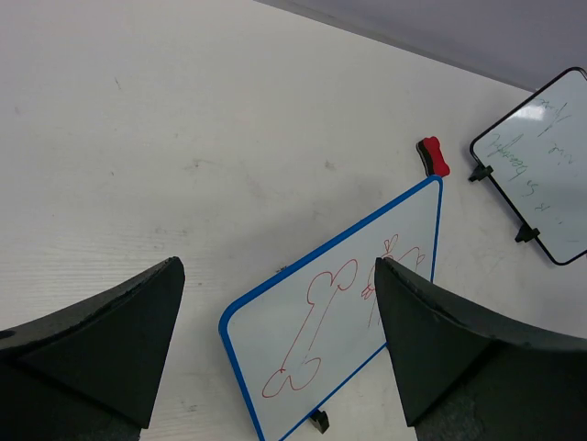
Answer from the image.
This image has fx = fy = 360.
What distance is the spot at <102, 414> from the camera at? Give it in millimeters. 86
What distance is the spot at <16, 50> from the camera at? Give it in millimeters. 388
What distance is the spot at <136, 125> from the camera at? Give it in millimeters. 424
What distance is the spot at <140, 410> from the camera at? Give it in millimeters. 108
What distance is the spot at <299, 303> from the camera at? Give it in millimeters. 318
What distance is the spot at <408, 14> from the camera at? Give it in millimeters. 644
